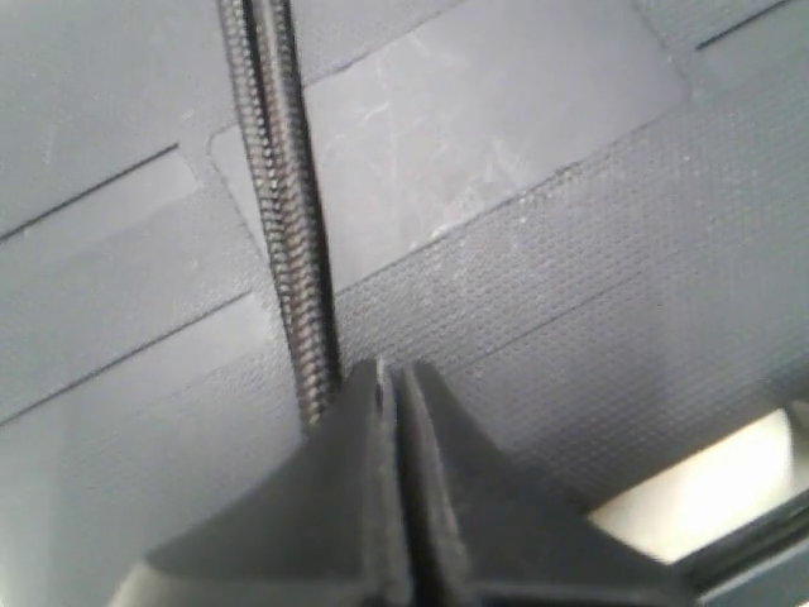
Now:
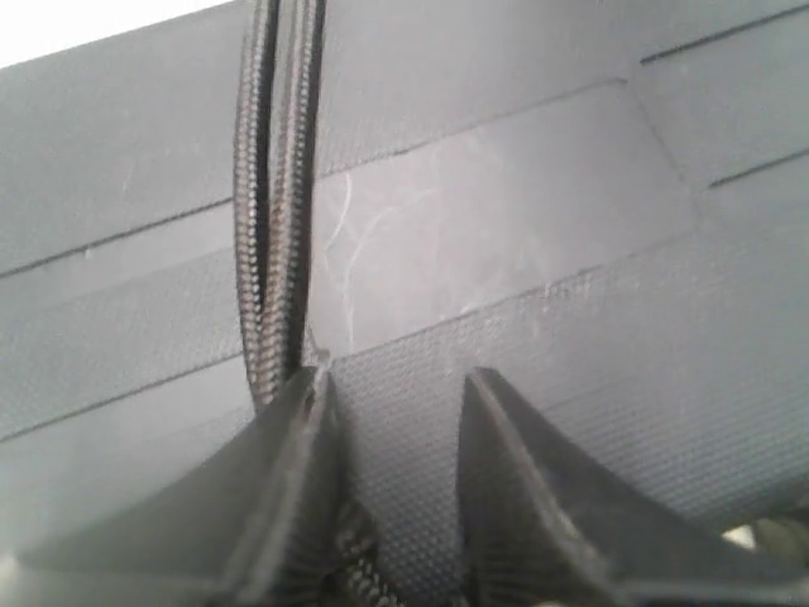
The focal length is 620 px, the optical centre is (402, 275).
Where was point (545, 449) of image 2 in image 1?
on the gripper
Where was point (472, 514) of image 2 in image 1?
on the gripper
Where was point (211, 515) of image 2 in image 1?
on the gripper
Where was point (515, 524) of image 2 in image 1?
on the gripper
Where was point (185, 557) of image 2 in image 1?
on the gripper
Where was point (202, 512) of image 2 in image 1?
on the gripper
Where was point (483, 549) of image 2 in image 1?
on the gripper
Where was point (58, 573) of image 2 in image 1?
on the gripper
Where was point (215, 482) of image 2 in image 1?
on the gripper
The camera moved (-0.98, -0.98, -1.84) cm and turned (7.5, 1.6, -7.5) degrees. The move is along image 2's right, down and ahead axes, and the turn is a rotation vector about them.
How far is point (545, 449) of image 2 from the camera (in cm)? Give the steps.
Match in image 1: it moves with the camera, so can't triangulate
Depth by eye ≈ 8.5 cm
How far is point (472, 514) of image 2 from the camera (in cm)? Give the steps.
Match in image 1: it moves with the camera, so can't triangulate
Depth by eye ≈ 10.4 cm
